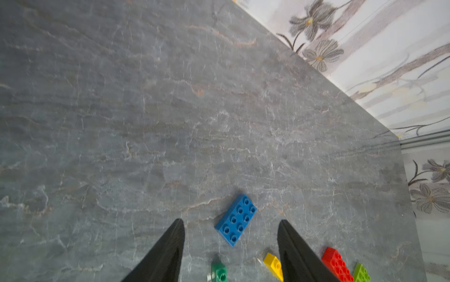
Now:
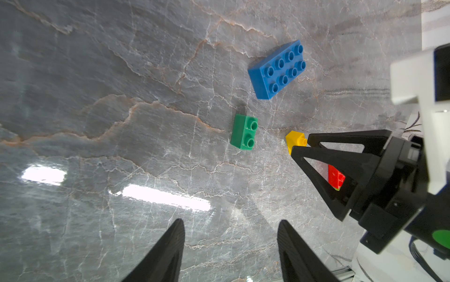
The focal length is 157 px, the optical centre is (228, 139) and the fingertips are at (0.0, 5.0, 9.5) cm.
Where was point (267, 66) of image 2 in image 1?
[224, 226]
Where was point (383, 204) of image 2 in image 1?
out of view
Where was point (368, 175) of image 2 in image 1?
out of view
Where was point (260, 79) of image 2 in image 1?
[222, 235]
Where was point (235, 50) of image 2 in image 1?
[202, 220]
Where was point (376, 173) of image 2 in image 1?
out of view
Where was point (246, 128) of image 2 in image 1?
[218, 280]
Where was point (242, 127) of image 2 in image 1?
[215, 280]
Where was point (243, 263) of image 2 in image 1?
out of view
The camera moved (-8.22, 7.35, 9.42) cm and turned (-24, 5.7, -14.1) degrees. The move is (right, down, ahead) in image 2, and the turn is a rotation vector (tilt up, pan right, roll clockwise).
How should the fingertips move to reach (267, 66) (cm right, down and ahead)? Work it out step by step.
Match in image 1: (224, 226)
Lens distortion: small, but non-square pixels can throw off triangulation
Depth by eye ≈ 15.2 cm
Right of the camera ≈ 3.7 cm
Down from the camera ≈ -6.7 cm
From the fingertips = (right, down, depth) − fingertips = (3.7, -6.7, 15.2) − (0.0, 5.0, 9.5) = (3.7, -11.7, 5.7) cm
Between the fingers? no
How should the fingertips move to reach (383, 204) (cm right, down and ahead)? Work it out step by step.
Match in image 1: out of view, so can't triangulate
Depth by eye ≈ 12.9 cm
Right of the camera ≈ 12.7 cm
Down from the camera ≈ 5.0 cm
From the fingertips = (right, down, depth) − fingertips = (12.7, 5.0, 12.9) − (0.0, 5.0, 9.5) = (12.7, 0.0, 3.4) cm
Between the fingers? no
